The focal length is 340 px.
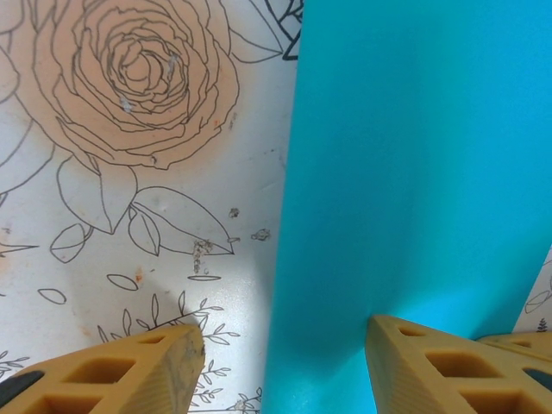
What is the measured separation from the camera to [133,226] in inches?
2.98

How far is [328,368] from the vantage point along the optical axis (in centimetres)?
10.2

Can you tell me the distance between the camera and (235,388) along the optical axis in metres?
0.10

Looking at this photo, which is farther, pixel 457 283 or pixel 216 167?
pixel 457 283

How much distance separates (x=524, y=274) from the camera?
0.11 meters

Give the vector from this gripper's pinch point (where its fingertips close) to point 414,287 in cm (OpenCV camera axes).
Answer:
(3.9, -1.2, 0.3)

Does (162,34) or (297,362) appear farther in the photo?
(297,362)

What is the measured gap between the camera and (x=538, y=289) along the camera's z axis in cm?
11.2

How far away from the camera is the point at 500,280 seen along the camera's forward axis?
0.344ft

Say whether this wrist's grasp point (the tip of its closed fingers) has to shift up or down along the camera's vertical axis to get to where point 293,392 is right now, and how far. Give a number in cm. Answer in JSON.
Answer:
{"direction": "down", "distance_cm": 2.2}

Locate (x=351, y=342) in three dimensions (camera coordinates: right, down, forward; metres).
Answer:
(0.023, 0.040, 0.100)

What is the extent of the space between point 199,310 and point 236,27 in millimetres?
66

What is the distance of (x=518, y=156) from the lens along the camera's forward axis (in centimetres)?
8.8

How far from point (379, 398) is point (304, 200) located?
0.05m

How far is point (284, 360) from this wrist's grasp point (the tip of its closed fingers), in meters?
0.01

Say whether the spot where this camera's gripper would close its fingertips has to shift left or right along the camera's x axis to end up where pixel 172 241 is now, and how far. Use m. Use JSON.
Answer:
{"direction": "left", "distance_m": 0.025}

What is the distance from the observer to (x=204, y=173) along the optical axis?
0.244 feet

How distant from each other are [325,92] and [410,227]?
0.138 feet

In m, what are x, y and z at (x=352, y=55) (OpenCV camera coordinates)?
(0.016, -0.031, 0.069)

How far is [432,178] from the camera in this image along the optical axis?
84 mm

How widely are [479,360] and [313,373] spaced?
0.160ft

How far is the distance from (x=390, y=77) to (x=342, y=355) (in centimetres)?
7.8

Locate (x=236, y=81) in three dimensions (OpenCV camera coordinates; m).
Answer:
(-0.007, -0.025, 0.068)

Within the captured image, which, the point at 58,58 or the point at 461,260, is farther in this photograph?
the point at 461,260
